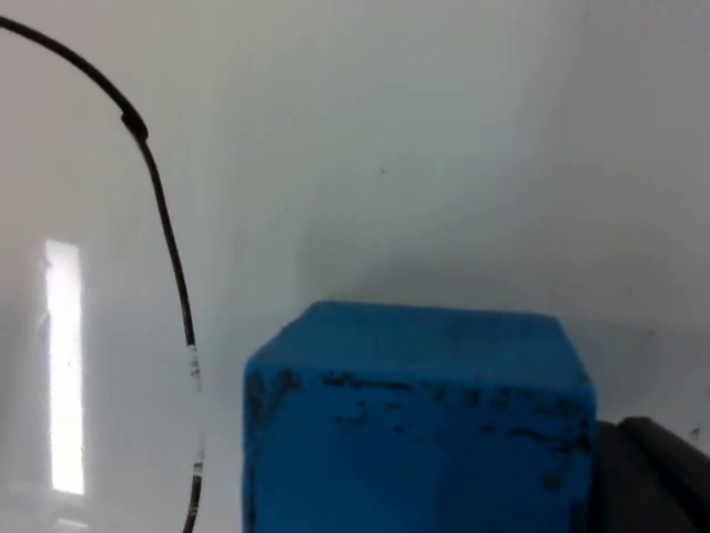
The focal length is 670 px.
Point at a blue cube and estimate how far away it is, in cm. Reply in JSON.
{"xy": [395, 416], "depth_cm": 9.9}
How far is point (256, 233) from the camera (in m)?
0.148
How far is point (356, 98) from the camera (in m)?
0.140
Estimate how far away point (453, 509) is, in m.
0.098
